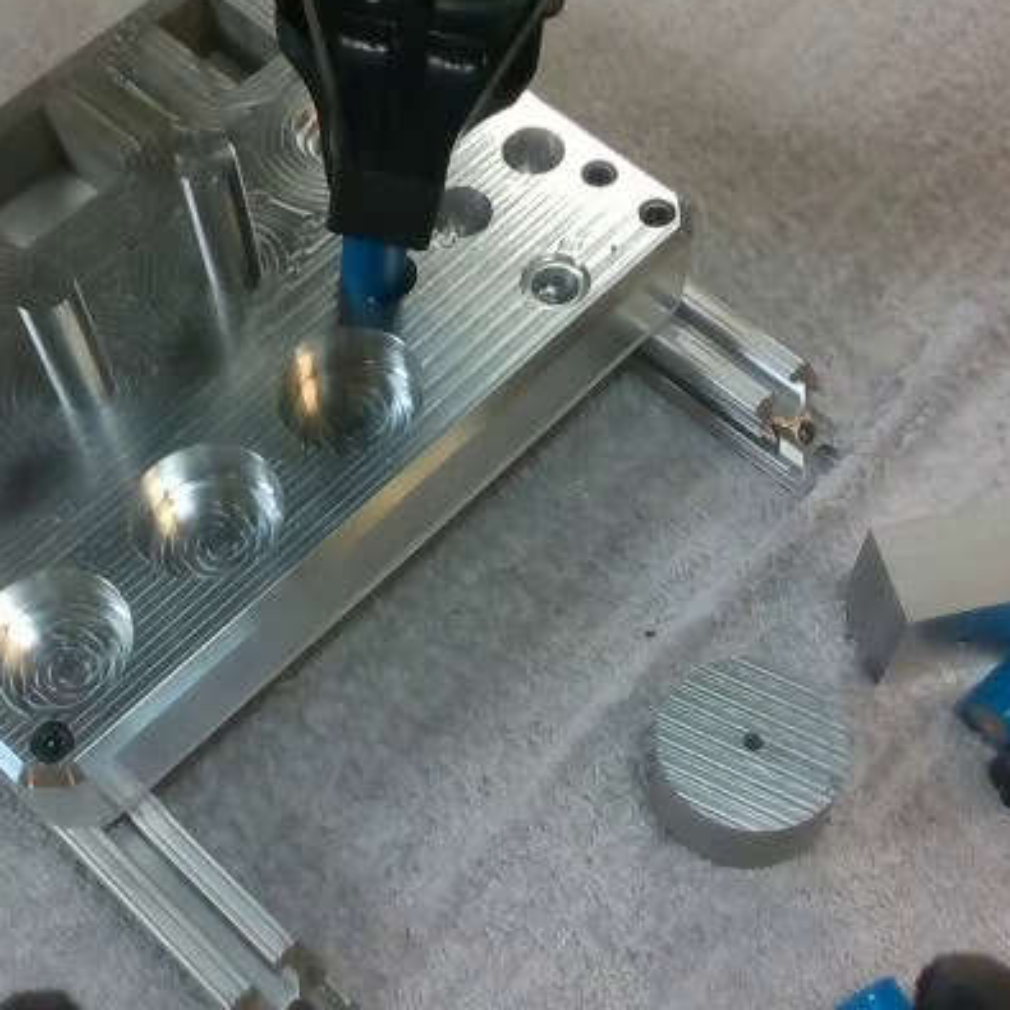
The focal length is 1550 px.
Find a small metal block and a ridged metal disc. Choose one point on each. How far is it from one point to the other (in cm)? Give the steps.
Small metal block: at (957, 579), depth ≈ 40.8 cm
Ridged metal disc: at (747, 773), depth ≈ 39.7 cm
Gap across the image ≈ 7.5 cm
Depth gap = 40.8 − 39.7 = 1.1 cm
Distance = √(gap across the image² + depth gap²) = √(7.5² + 1.1²) = 7.6 cm
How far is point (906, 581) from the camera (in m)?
0.409
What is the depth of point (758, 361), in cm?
46.2
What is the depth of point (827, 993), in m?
0.400
